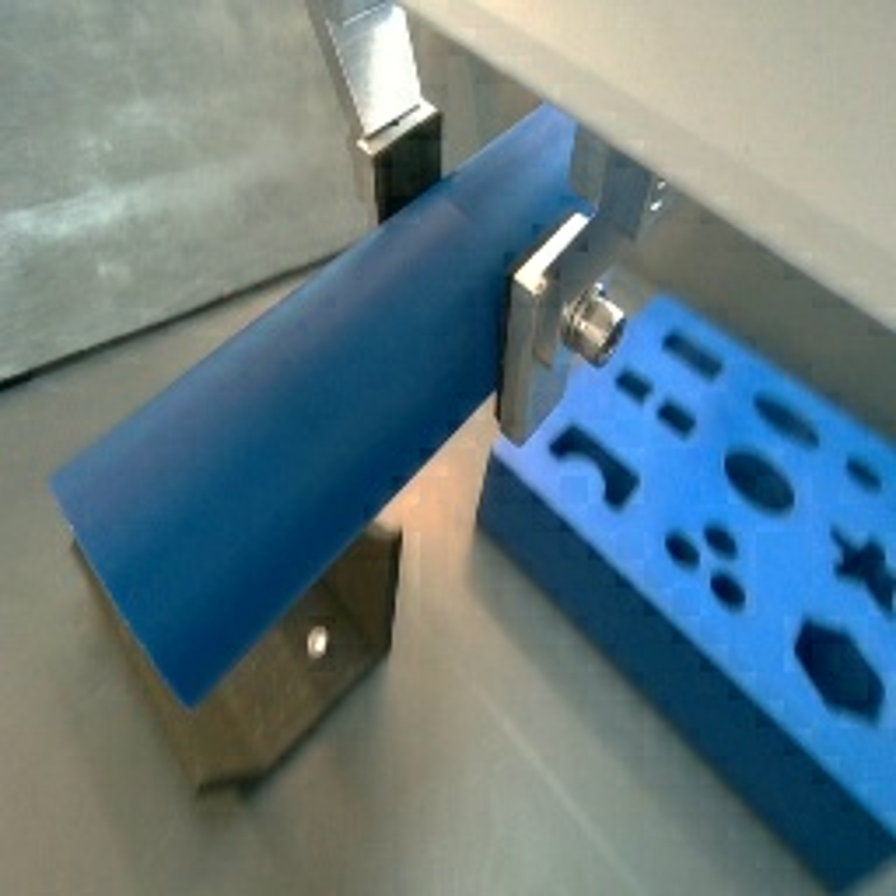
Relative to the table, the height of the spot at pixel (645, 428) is 2.0 inches.
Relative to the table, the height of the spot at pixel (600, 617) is 0.7 inches.
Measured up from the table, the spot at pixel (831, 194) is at 9.5 inches.
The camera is 10.2 inches above the table.
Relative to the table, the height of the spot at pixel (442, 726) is 0.0 inches.
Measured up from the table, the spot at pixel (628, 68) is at 9.6 inches.
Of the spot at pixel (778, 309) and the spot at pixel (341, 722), the spot at pixel (341, 722) is lower.
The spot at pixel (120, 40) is 4.6 inches above the table.
